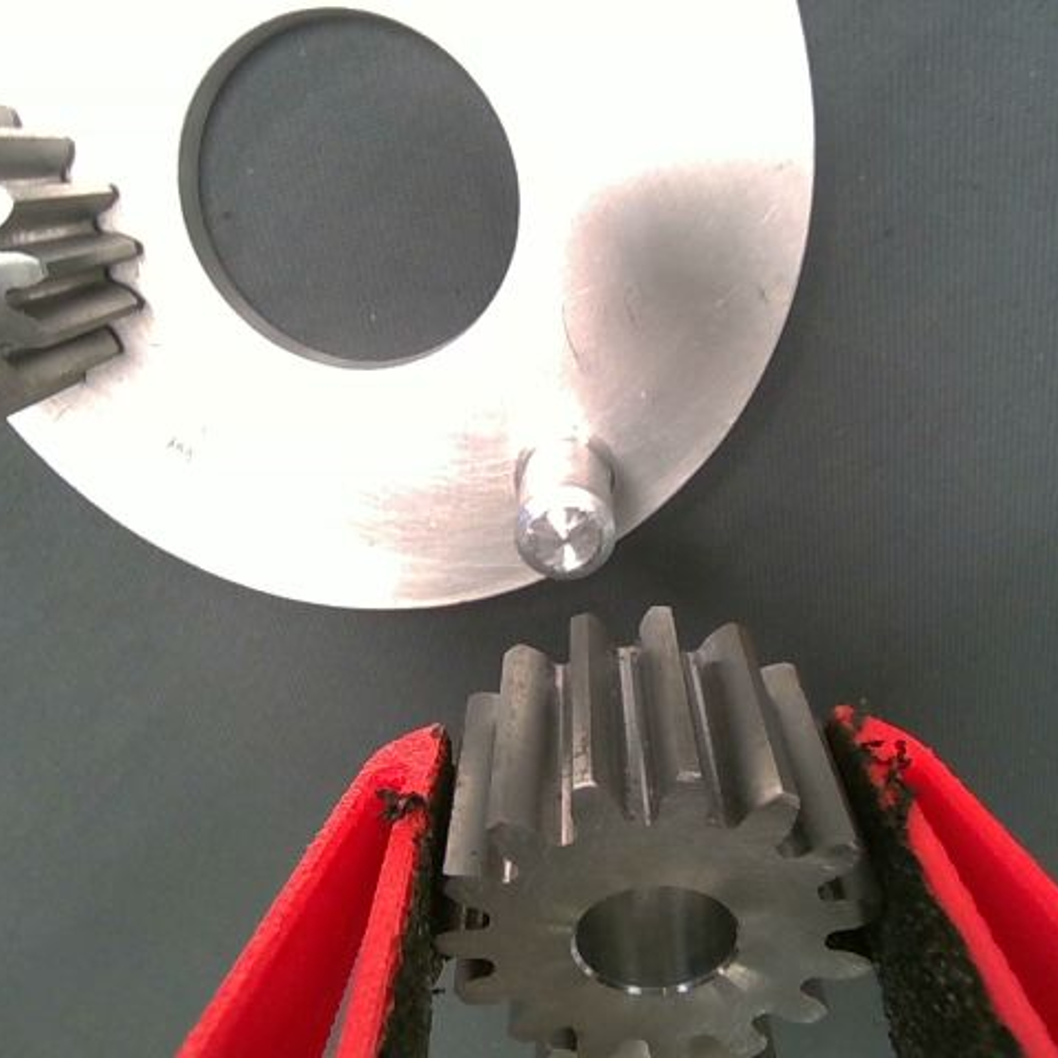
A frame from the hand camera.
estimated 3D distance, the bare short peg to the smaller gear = 0.055 metres
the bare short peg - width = 0.014 metres
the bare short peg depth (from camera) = 0.119 metres
